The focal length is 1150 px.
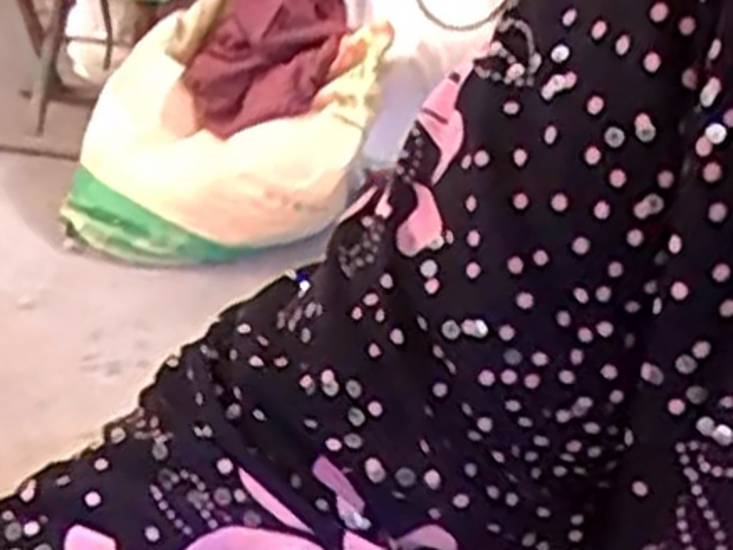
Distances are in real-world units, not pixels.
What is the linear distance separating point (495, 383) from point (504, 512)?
34mm

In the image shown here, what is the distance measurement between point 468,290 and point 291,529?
0.064 metres

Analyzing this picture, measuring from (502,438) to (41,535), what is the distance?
0.326ft

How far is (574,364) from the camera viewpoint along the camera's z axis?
0.782 ft

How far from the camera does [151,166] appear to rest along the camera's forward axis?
142.4 cm

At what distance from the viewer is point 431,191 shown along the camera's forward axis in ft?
0.830

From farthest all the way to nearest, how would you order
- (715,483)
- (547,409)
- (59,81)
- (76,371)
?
(59,81) > (76,371) > (547,409) > (715,483)

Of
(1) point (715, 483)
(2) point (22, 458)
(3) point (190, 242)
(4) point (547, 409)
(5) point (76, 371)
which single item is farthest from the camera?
(3) point (190, 242)

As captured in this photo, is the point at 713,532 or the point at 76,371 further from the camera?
the point at 76,371

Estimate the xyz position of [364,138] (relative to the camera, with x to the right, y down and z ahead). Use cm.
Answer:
(-0.2, -16.3, 138.2)

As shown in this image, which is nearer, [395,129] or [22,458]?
[22,458]

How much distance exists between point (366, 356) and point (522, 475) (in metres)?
0.043

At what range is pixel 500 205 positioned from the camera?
0.239 meters

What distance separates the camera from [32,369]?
114.5cm

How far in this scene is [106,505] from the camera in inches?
9.82

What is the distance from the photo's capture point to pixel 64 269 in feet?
4.421

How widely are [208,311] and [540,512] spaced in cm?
109.7

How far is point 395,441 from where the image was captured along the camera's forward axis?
0.824ft

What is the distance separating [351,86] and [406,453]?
1.138 meters

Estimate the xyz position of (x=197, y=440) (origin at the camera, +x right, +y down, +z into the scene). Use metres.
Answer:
(-0.039, 0.038, 0.262)

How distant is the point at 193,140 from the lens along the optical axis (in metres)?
1.424

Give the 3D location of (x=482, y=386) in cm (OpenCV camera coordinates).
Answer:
(2.4, 2.3, 24.1)

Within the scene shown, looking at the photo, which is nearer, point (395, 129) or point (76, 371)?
point (76, 371)
